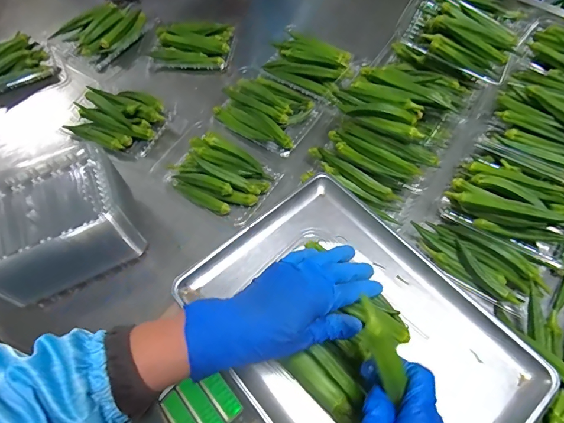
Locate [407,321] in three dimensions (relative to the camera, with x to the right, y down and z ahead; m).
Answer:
(0.137, 0.120, 0.412)

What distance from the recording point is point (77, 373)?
0.880ft

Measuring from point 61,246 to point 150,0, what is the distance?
27.54 inches

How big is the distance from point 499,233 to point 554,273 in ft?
0.354

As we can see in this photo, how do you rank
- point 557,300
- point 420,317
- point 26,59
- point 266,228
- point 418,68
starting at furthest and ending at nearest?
point 26,59
point 418,68
point 557,300
point 266,228
point 420,317

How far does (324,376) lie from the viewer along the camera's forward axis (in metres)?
0.351

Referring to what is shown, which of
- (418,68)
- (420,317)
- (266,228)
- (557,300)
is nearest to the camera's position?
(420,317)

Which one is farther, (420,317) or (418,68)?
(418,68)

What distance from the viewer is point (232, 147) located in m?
0.629

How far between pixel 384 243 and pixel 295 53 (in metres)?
0.442

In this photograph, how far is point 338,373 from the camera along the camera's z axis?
1.160 ft

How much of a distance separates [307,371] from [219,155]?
0.389m

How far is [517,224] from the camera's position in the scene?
494 mm

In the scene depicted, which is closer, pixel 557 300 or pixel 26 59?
pixel 557 300

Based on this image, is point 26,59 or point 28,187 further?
point 26,59

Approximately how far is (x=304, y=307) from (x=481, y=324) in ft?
0.716

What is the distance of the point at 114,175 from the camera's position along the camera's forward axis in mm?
565

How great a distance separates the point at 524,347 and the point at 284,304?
263mm

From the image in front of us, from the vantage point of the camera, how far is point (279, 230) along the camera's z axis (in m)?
0.468

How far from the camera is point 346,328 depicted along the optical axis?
0.340m

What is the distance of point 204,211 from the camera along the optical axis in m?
0.603

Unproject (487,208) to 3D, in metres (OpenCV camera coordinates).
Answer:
(0.275, -0.004, 0.504)

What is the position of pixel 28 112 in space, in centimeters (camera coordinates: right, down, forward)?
(-52.7, -20.6, 78.0)
